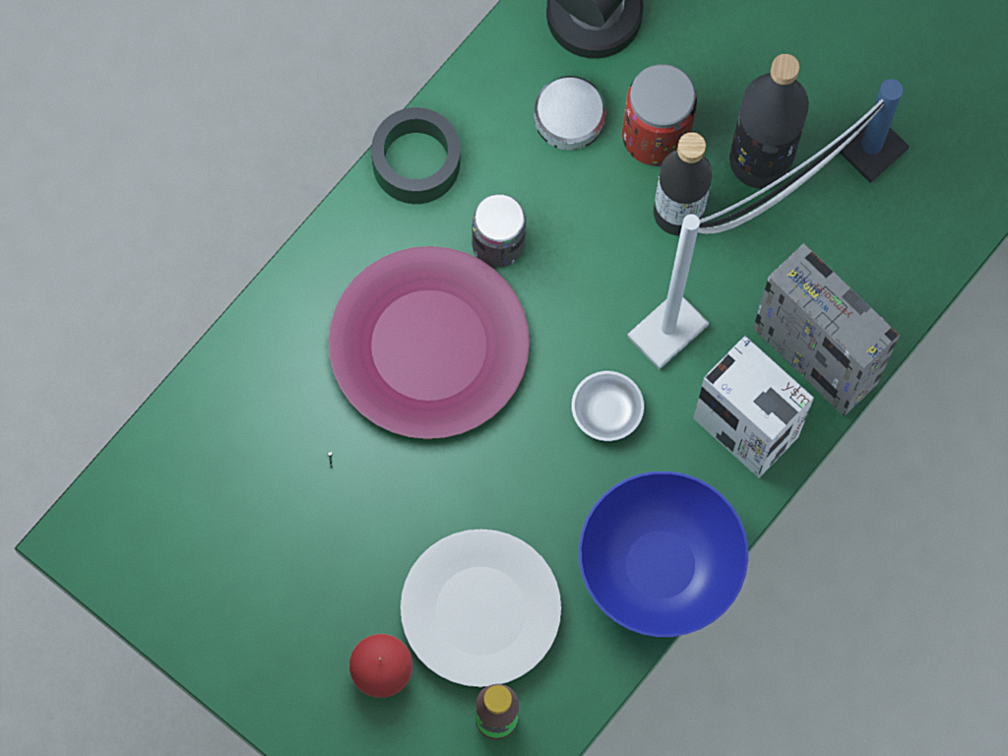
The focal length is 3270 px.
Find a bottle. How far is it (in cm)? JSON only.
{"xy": [770, 125], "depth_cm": 371.9}
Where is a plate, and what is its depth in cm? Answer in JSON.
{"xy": [480, 607], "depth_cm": 375.8}
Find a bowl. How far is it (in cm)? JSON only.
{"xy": [607, 406], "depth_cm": 382.7}
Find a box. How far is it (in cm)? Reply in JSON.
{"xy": [752, 407], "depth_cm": 365.4}
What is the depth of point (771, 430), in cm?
364.6
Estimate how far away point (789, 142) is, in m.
3.768
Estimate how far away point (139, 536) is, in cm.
378.0
